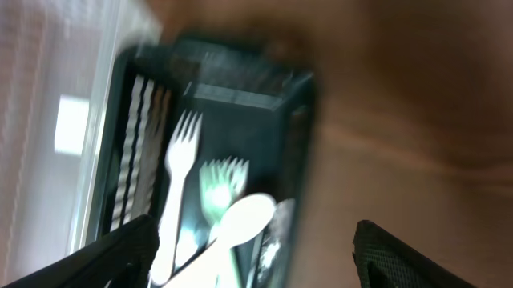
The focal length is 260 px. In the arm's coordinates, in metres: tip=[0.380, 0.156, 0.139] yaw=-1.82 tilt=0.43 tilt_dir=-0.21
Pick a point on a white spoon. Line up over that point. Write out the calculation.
White spoon: pixel (248, 216)
Where the gripper would land: (257, 180)
Offset right in the image ~ -0.007 m
Offset up in the image ~ -0.026 m
Image right, in the arm's axes = (cos(yaw), sin(yaw)) = (cos(-1.82), sin(-1.82)) = (-0.247, -0.969)
Image up, in the arm's axes = (-sin(yaw), cos(yaw)) = (0.969, -0.247)
Move = offset right * image right + offset up * image up = -0.007 * (-0.247, -0.969) + (-0.026) * (0.969, -0.247) = (-0.023, 0.013) m
Goal = tip + move = (0.380, 0.156) + (-0.023, 0.013) = (0.357, 0.169) m
Distance to move = sqrt((-0.023)**2 + 0.013**2) = 0.026 m
Lined up already (within 0.02 m)? 0.026 >= 0.02, so no
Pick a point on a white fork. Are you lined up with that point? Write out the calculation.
White fork: pixel (182, 147)
Where the gripper would land: (257, 180)
Offset right in the image ~ -0.067 m
Offset up in the image ~ 0.031 m
Image right, in the arm's axes = (cos(yaw), sin(yaw)) = (cos(-1.82), sin(-1.82)) = (-0.247, -0.969)
Image up, in the arm's axes = (-sin(yaw), cos(yaw)) = (0.969, -0.247)
Move = offset right * image right + offset up * image up = -0.067 * (-0.247, -0.969) + 0.031 * (0.969, -0.247) = (0.047, 0.057) m
Goal = tip + move = (0.380, 0.156) + (0.047, 0.057) = (0.427, 0.213) m
Distance to move = sqrt(0.047**2 + 0.057**2) = 0.074 m
Lined up (within 0.02 m)? 0.074 >= 0.02, so no
